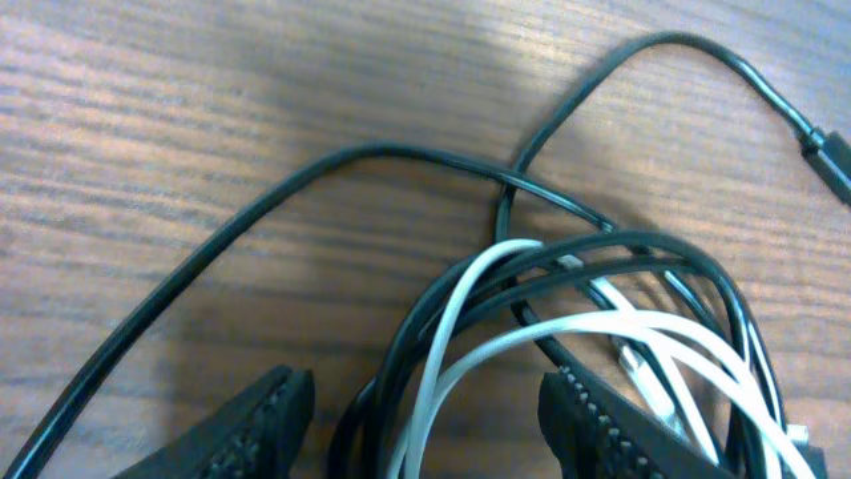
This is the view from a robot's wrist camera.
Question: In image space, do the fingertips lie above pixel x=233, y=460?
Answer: Yes

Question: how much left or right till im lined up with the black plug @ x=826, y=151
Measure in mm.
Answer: 159 millimeters to the right

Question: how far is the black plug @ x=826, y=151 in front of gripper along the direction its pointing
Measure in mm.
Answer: Approx. 98 millimeters

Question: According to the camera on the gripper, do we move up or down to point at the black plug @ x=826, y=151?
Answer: Up

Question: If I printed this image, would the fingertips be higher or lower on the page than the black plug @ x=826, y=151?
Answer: Lower

